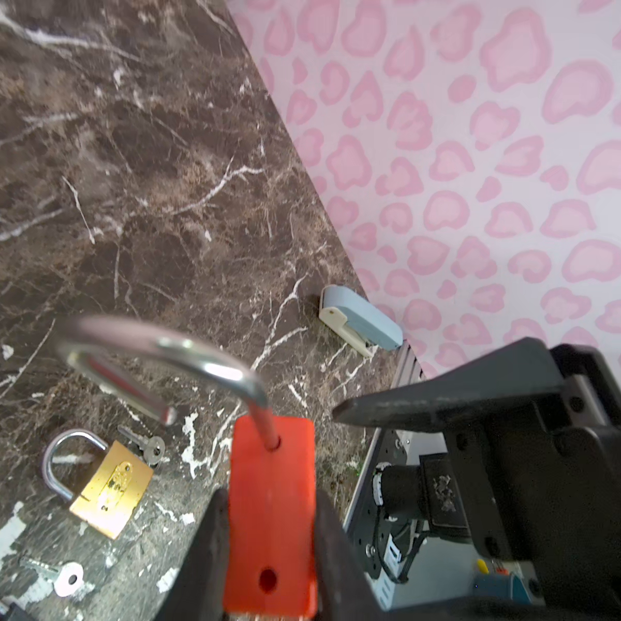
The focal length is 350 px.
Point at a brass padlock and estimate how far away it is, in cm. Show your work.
Position in the image: (106, 501)
Endpoints: (47, 446), (136, 505)
Size in pixels = sqrt((136 - 47)^2 + (505 - 446)^2) = 107 px
Actual size: about 7.1 cm
Distance from the camera = focal length * actual size / size in pixels = 350 * 7.1 / 107 = 23.2 cm
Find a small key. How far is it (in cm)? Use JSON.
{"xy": [151, 445], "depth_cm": 28.0}
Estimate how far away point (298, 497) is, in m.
0.081
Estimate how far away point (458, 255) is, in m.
0.620
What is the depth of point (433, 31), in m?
0.506
